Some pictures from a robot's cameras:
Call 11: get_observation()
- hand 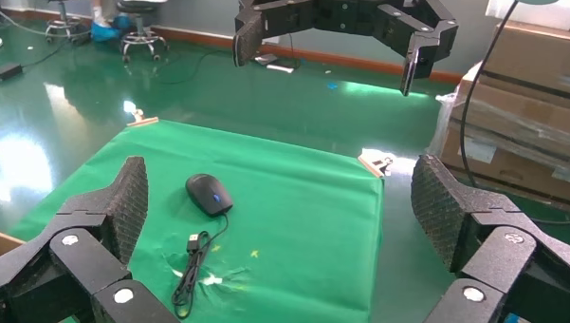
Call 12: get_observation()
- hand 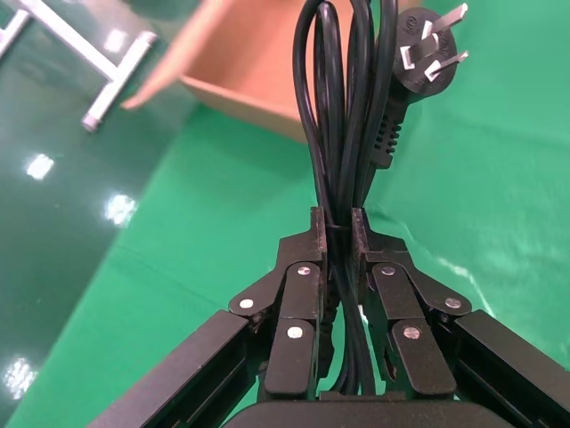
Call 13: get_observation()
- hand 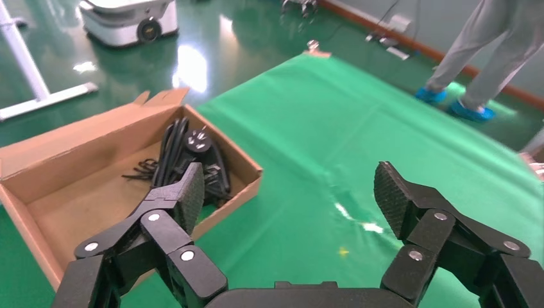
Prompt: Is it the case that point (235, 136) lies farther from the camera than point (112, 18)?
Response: Nope

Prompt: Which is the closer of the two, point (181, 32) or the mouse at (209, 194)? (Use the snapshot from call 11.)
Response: mouse at (209, 194)

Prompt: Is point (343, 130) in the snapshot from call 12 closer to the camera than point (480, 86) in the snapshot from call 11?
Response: Yep

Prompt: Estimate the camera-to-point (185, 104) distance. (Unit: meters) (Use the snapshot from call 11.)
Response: 2.66

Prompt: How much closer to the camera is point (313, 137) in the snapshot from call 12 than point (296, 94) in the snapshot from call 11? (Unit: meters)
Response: 2.69

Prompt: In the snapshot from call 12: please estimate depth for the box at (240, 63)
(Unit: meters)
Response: 0.47

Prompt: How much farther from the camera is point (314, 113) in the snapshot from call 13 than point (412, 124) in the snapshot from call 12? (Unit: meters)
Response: 0.19

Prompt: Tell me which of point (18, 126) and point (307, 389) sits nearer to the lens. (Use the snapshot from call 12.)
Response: point (307, 389)

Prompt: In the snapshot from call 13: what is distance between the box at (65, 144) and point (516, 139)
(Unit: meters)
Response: 2.58

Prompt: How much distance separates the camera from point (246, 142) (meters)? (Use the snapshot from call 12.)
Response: 0.44

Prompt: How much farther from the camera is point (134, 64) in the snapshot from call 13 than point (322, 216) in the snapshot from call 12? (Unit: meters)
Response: 1.69

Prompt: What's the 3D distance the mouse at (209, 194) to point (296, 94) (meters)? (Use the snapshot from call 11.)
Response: 2.20

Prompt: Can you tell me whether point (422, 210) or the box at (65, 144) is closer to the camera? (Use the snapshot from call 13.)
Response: point (422, 210)

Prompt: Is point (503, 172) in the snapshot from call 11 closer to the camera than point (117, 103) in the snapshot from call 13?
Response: Nope

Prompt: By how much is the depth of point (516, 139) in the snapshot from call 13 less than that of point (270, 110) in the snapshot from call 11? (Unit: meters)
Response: 0.67

